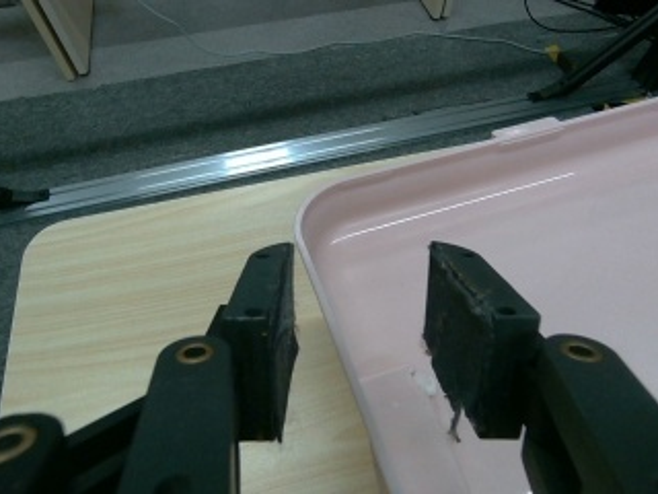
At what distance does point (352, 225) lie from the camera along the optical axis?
192 mm

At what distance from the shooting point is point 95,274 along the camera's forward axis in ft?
0.884

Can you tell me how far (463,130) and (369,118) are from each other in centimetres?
26.4

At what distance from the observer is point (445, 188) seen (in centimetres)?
19.3

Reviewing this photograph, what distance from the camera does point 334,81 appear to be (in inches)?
53.42

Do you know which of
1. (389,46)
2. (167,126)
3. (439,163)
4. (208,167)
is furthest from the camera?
(389,46)

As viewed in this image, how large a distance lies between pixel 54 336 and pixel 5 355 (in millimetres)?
850

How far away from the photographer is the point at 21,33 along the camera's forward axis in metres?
1.519

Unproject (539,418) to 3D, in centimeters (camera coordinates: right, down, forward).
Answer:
(3.0, 2.5, 6.4)

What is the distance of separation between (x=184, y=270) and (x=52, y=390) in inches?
3.62

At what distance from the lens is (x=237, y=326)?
0.075 meters

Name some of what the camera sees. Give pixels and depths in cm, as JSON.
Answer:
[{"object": "metal rail", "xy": [200, 171], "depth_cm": 114.1}]

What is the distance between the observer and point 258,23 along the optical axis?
5.006 feet

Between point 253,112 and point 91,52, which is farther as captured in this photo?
point 91,52

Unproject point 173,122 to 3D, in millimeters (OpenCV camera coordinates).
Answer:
(-443, -356, 1271)

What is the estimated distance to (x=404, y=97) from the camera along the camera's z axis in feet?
4.306

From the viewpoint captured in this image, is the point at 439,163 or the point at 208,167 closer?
the point at 439,163

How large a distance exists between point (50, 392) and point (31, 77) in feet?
5.033
